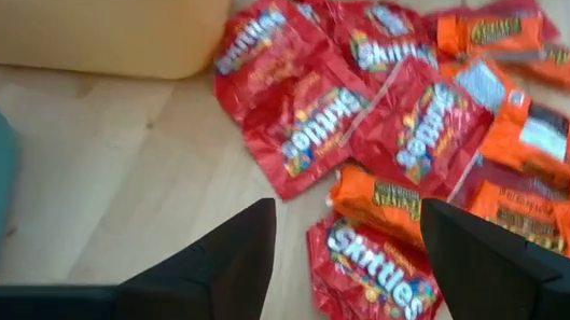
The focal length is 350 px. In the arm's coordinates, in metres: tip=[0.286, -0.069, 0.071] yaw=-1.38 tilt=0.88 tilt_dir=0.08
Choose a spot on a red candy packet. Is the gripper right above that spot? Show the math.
Red candy packet: at (377, 296)
Going straight down, the gripper lands at: (321, 267)
Error right in the picture ≈ 0.025 m
Error up in the picture ≈ -0.014 m
Picture right, in the arm's axes = (cos(yaw), sin(yaw)) = (cos(-1.38), sin(-1.38)) = (0.190, -0.982)
Picture up, in the arm's axes = (-sin(yaw), cos(yaw)) = (0.982, 0.190)
Move = error right × picture right + error up × picture up = 0.025 × (0.190, -0.982) + (-0.014) × (0.982, 0.190) = (-0.009, -0.027) m
New position = tip + move = (0.286, -0.069) + (-0.009, -0.027) = (0.277, -0.096) m
Length of the move = √((-0.009)² + (-0.027)²) = 0.028 m
Lined up (within 0.02 m)? 0.028 ≥ 0.02, so no
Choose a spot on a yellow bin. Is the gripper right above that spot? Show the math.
Yellow bin: at (121, 16)
Going straight down, the gripper lands at: (321, 267)
Error right in the picture ≈ -0.104 m
Error up in the picture ≈ 0.103 m
Picture right, in the arm's axes = (cos(yaw), sin(yaw)) = (cos(-1.38), sin(-1.38)) = (0.190, -0.982)
Picture up, in the arm's axes = (-sin(yaw), cos(yaw)) = (0.982, 0.190)
Move = error right × picture right + error up × picture up = -0.104 × (0.190, -0.982) + 0.103 × (0.982, 0.190) = (0.081, 0.122) m
New position = tip + move = (0.286, -0.069) + (0.081, 0.122) = (0.367, 0.053) m
Length of the move = √(0.081² + 0.122²) = 0.146 m
Lined up (within 0.02 m)? 0.146 ≥ 0.02, so no
